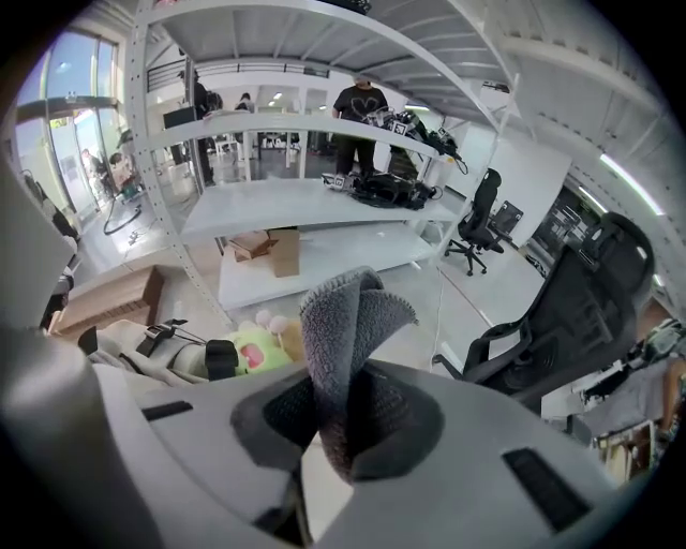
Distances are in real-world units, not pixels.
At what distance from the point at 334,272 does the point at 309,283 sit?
20.4 cm

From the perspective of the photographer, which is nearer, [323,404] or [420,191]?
[323,404]

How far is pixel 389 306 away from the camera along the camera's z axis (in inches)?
3.37

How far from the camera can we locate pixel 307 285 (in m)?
1.02

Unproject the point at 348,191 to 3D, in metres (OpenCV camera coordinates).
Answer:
(0.044, -0.553, 0.960)

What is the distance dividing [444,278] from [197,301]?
7.414ft

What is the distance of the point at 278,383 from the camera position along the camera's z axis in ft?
0.22

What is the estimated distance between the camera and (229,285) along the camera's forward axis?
0.90m

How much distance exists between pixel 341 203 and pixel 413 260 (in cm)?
95.2

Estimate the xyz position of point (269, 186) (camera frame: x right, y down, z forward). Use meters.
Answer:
(-0.433, -0.551, 0.847)

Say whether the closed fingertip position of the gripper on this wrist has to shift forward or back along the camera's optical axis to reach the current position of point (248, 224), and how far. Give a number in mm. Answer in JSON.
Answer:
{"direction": "forward", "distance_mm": 475}

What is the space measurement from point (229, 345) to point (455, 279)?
6.574 ft

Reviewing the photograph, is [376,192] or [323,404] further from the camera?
[376,192]

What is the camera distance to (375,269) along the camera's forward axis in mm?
1253

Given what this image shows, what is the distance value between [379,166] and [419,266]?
2.91 m

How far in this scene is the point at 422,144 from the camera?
608 mm

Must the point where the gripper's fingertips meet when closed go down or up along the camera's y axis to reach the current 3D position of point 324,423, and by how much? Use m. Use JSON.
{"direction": "down", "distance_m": 0.035}

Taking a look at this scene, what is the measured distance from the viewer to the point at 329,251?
1263mm

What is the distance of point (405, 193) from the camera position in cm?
97.7

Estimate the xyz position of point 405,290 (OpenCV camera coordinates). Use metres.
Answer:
(0.561, 0.107, 1.370)

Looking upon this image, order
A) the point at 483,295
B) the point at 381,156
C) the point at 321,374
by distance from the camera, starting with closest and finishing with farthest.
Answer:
the point at 321,374 → the point at 483,295 → the point at 381,156

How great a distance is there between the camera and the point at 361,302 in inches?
3.26

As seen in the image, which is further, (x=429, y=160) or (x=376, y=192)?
(x=429, y=160)

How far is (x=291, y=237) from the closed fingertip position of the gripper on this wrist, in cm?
79.6

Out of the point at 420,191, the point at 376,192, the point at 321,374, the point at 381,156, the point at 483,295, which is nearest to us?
the point at 321,374

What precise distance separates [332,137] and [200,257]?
470.8cm

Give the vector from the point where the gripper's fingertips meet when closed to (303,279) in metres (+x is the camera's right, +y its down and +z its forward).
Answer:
(-0.243, -0.044, 0.938)
